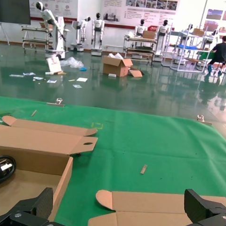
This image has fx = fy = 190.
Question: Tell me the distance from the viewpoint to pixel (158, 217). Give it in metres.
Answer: 0.325 metres

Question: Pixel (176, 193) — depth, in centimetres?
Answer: 38.7 centimetres

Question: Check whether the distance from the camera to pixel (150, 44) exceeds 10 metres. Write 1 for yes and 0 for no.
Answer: 0

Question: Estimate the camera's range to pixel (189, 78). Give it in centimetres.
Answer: 453.4 centimetres

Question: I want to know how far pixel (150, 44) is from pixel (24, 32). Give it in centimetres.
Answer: 411.2 centimetres

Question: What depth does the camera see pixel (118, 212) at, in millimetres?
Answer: 326 millimetres

